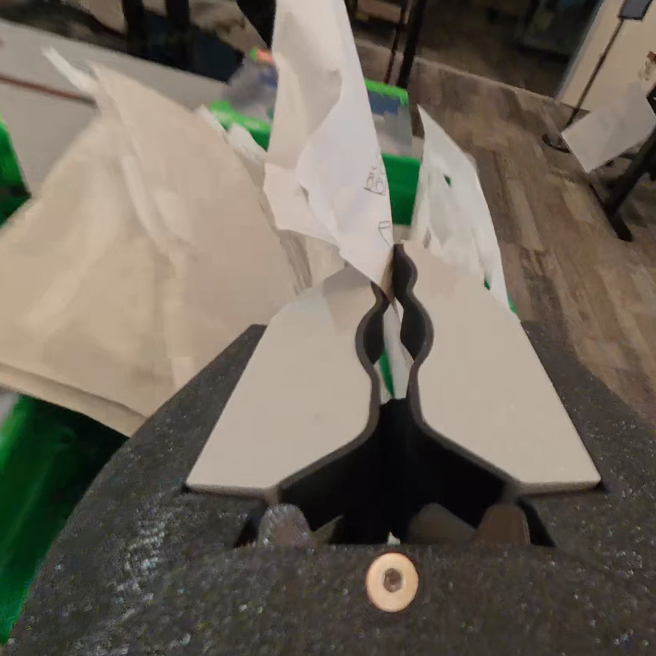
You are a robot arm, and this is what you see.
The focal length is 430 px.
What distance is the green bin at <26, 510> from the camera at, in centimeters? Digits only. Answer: 17.3
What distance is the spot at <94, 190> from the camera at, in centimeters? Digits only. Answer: 20.6
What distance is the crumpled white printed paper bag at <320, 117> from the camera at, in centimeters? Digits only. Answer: 9.9
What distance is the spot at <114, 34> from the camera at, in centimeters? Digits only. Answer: 227.5
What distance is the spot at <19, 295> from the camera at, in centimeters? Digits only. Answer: 16.9
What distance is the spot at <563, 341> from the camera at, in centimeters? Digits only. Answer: 141.5
